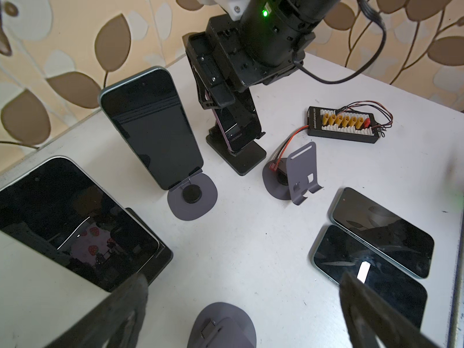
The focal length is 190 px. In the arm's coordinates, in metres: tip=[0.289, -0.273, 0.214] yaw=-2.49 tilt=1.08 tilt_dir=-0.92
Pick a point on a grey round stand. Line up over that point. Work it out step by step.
Grey round stand: at (222, 326)
Going straight down, the gripper lands at: (243, 308)
Error right in the image ~ -0.017 m
Error up in the image ~ -0.017 m
Image right, in the arm's axes = (cos(yaw), sin(yaw)) = (cos(-2.49), sin(-2.49)) = (-0.795, -0.606)
Image up, in the arm's axes = (-sin(yaw), cos(yaw)) = (0.606, -0.795)
Move = error right * image right + error up * image up = -0.017 * (-0.795, -0.606) + (-0.017) * (0.606, -0.795) = (0.003, 0.024) m
Goal = tip + move = (0.289, -0.273) + (0.003, 0.024) = (0.292, -0.249) m
Length of the move = sqrt(0.003**2 + 0.024**2) = 0.024 m
Already lined up (within 0.02 m)? 0.024 >= 0.02, so no
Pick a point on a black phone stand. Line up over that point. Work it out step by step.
Black phone stand: at (244, 161)
Going straight down, the gripper lands at: (243, 308)
Error right in the image ~ 0.002 m
Error up in the image ~ 0.219 m
Image right, in the arm's axes = (cos(yaw), sin(yaw)) = (cos(-2.49), sin(-2.49)) = (-0.795, -0.606)
Image up, in the arm's axes = (-sin(yaw), cos(yaw)) = (0.606, -0.795)
Move = error right * image right + error up * image up = 0.002 * (-0.795, -0.606) + 0.219 * (0.606, -0.795) = (0.131, -0.175) m
Goal = tip + move = (0.289, -0.273) + (0.131, -0.175) = (0.420, -0.448) m
Length of the move = sqrt(0.131**2 + (-0.175)**2) = 0.219 m
Already lined up (within 0.02 m)? 0.219 >= 0.02, so no
